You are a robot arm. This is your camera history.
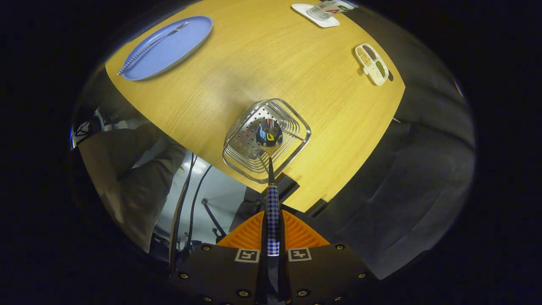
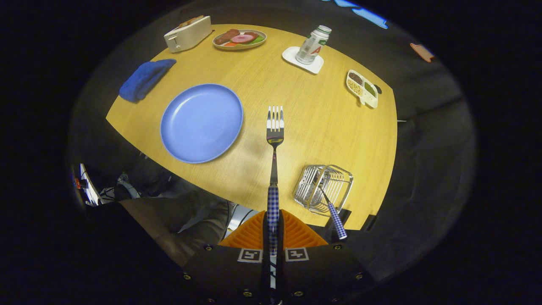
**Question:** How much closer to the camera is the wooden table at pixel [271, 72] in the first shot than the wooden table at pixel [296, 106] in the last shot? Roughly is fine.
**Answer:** 13 centimetres

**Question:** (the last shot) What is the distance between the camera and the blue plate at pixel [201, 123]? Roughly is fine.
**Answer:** About 29 centimetres

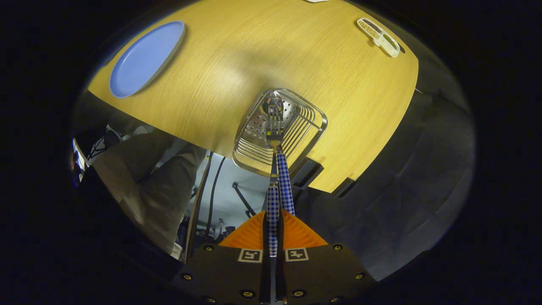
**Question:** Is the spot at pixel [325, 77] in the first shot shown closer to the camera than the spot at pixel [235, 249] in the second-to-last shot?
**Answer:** Nope

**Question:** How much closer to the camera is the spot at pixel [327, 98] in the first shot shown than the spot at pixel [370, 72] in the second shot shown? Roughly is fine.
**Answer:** 16 centimetres

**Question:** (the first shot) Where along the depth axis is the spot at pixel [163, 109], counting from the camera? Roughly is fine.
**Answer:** About 18 centimetres

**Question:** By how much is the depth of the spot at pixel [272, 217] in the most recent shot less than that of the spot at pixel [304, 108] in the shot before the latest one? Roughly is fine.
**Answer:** 21 centimetres

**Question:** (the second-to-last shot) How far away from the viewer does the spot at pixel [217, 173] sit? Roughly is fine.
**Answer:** About 29 centimetres

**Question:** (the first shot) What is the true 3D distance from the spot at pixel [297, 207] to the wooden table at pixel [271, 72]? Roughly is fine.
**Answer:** About 38 centimetres

